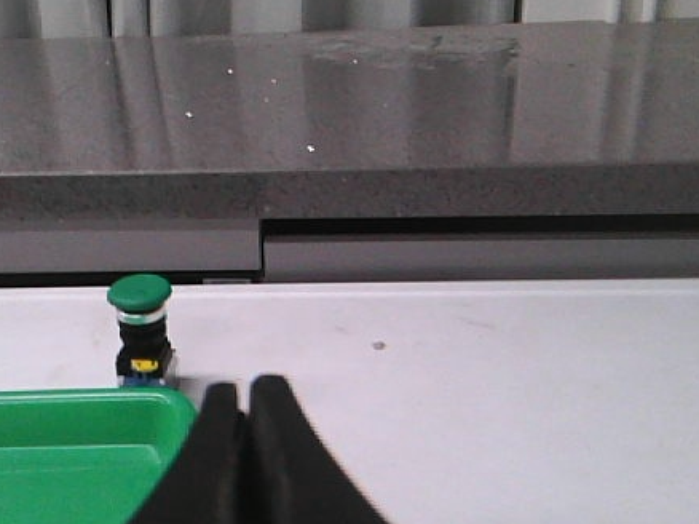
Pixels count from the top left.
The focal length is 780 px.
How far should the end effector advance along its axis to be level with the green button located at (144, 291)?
32cm
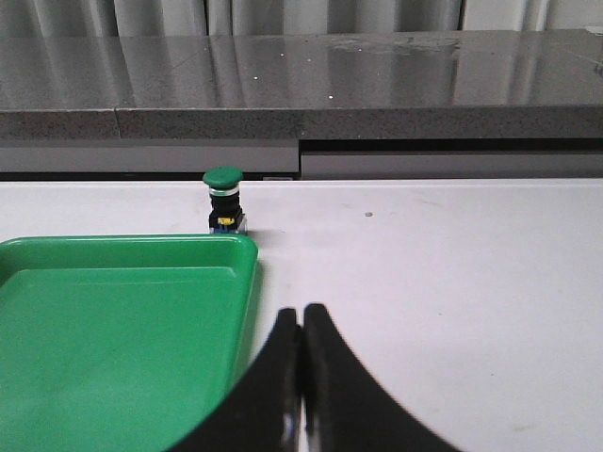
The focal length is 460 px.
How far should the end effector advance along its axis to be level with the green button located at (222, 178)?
32cm
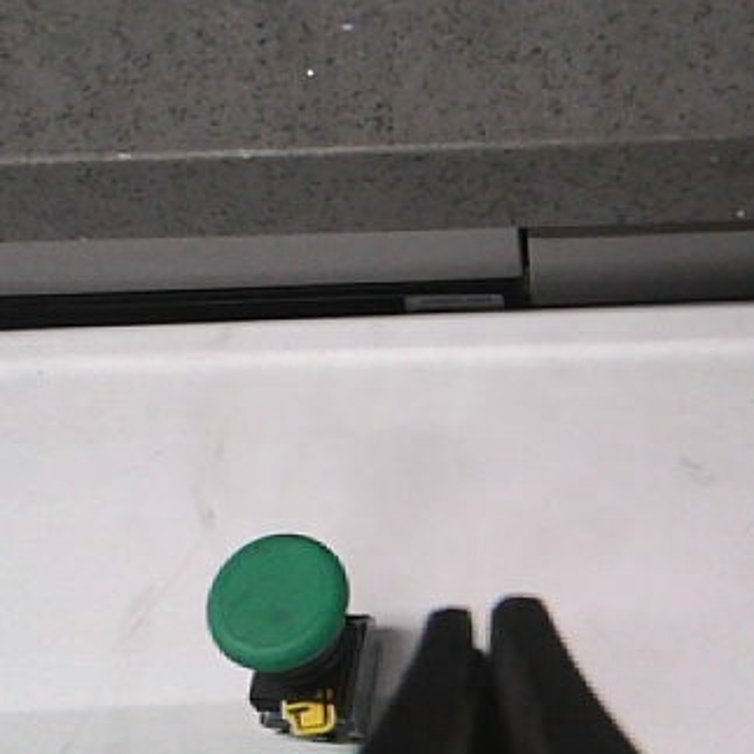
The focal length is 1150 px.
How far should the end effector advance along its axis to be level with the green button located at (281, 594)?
17cm
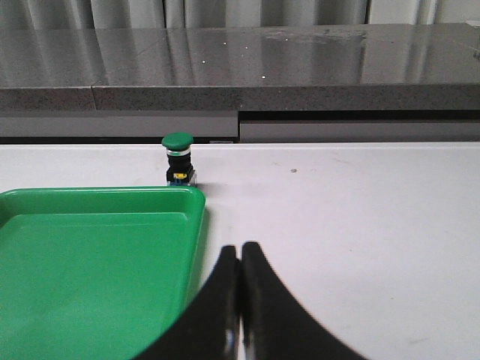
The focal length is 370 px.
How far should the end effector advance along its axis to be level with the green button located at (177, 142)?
32cm
